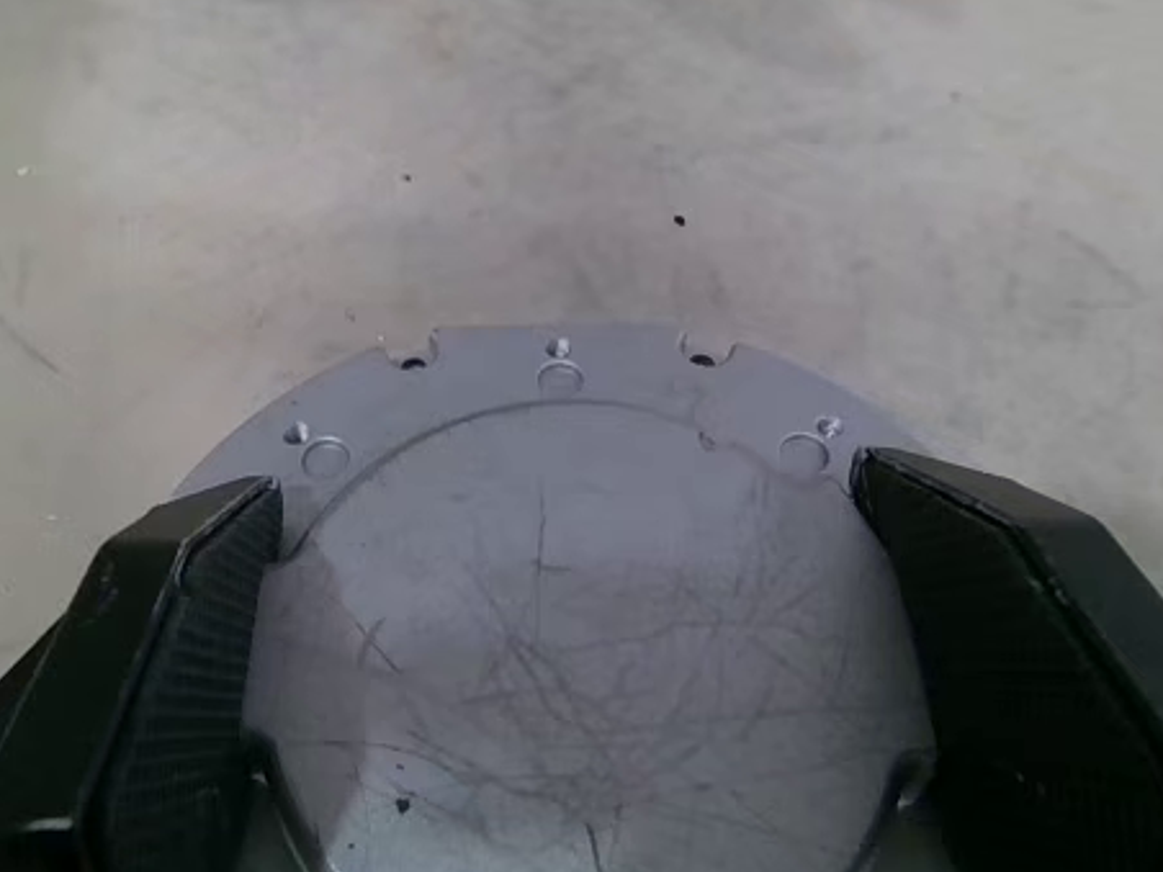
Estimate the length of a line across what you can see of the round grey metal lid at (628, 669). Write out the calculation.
Real size ≈ 5.9 cm
Edge pixels: (247, 700), (908, 648)
Size in pixels = √((908 - 247)² + (700 - 648)²) = 663 px
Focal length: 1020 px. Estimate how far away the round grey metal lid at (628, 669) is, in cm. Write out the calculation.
Depth = focal length · real size / size in pixels = 1020 · 5.9 / 663 = 9.1 cm
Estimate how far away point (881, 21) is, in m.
0.19
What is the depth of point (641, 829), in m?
0.08
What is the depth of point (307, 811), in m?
0.08
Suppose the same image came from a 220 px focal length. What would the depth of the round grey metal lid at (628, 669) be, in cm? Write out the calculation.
Depth = focal length · real size / size in pixels = 220 · 5.9 / 663 = 2.0 cm
